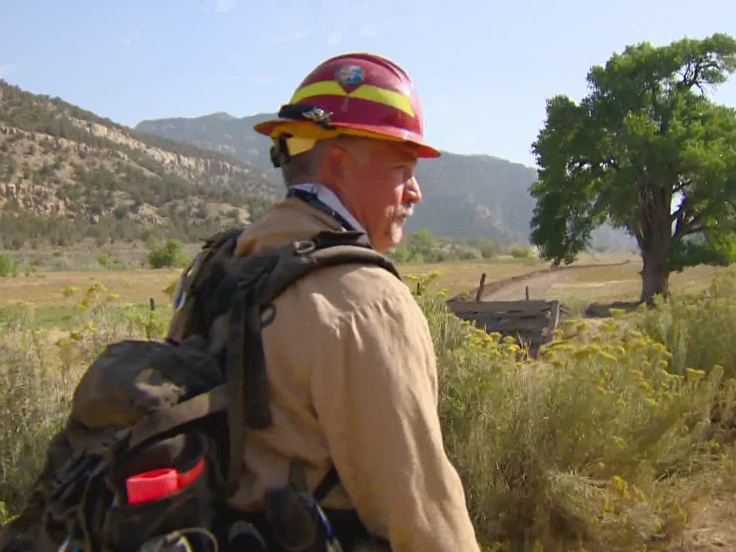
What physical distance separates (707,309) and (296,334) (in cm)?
683

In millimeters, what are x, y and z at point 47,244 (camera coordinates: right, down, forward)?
(-30860, -3073, 64516)

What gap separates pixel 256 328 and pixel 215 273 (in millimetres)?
389

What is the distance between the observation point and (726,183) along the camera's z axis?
21.2m

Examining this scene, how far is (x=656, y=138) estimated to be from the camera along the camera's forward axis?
21.6 m

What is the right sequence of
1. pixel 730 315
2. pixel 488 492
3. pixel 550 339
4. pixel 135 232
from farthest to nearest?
pixel 135 232 > pixel 550 339 > pixel 730 315 > pixel 488 492

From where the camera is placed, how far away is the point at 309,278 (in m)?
1.35

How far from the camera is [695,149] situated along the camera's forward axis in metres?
20.7

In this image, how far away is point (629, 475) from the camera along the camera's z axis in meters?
4.55

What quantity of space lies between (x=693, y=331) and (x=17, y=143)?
272ft

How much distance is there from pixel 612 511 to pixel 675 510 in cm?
53

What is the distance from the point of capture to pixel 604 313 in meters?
19.7

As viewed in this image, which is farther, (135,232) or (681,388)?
(135,232)

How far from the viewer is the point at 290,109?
62.7 inches

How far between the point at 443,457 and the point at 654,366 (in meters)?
4.86

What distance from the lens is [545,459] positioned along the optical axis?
4.24 meters

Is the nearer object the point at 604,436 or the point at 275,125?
the point at 275,125

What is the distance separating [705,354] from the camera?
662 cm

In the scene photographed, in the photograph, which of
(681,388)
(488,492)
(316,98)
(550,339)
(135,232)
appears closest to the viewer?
(316,98)

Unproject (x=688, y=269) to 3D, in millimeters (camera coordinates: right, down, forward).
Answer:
(24419, -527, 52393)

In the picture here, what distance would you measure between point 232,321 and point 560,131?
2433 centimetres

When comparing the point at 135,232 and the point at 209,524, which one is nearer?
the point at 209,524

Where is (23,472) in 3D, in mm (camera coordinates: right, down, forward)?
(-2254, 1287, 4388)
